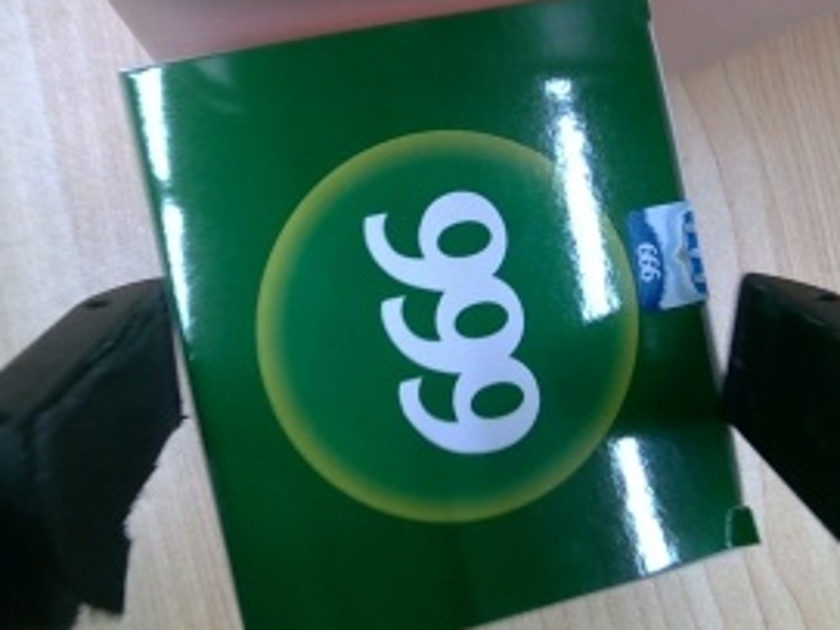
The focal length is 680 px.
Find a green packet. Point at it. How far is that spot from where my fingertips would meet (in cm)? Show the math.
Where the fingertips would meet: at (449, 299), depth ≈ 11.2 cm
Green packet: at (426, 218), depth ≈ 8.4 cm
Forward = object depth - fingertip depth = 8.4 - 11.2 = -2.8 cm
Right of the fingertips ≈ -0.5 cm
Down from the fingertips ≈ -1.2 cm
Total distance = √(forward² + right² + down²) = √((-2.8)² + (-0.5)² + (-1.2)²) = 3.1 cm
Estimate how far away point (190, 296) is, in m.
0.08
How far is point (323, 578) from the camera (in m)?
0.08
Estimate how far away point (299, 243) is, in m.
0.08
